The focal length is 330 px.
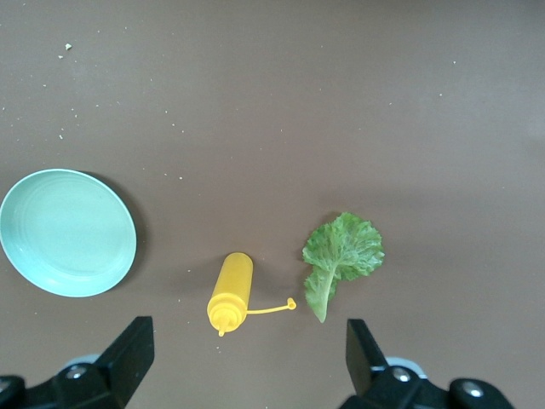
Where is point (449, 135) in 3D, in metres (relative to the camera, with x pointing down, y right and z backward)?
(-0.105, 0.258, -0.483)

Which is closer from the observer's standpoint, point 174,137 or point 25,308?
point 174,137

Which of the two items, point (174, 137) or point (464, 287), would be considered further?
point (464, 287)

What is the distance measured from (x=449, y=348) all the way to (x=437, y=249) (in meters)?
0.190

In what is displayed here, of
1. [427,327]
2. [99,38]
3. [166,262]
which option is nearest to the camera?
[99,38]

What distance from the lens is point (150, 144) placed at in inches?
18.79

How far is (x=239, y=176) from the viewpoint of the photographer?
0.492 meters

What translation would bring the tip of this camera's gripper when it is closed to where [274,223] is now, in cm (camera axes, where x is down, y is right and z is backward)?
(-3.2, 1.1, -34.7)

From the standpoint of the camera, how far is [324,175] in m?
0.494

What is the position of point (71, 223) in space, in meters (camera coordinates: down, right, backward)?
(0.027, -0.311, -0.499)

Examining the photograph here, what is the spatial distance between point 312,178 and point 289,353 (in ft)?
1.004

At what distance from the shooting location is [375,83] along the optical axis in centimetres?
46.4

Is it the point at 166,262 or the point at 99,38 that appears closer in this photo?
the point at 99,38

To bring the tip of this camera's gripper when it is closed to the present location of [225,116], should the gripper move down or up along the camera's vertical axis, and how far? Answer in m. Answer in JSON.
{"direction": "up", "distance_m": 0.188}

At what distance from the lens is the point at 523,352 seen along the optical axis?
57.7cm

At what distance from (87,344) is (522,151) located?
764 mm

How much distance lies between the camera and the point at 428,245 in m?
0.525

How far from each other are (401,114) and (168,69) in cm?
33.6

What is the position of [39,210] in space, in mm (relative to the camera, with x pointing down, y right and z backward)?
(7, -354, -491)

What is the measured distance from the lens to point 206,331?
1.815 feet

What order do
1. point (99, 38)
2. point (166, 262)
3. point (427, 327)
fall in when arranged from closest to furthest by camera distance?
point (99, 38)
point (166, 262)
point (427, 327)

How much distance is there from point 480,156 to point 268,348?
459mm

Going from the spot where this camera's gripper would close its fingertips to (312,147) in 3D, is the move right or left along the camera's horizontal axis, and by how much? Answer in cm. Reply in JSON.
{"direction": "right", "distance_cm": 6.7}

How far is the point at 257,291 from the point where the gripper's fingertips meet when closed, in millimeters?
383

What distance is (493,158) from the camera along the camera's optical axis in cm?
49.3

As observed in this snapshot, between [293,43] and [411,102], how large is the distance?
188mm

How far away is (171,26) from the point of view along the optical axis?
44.1 cm
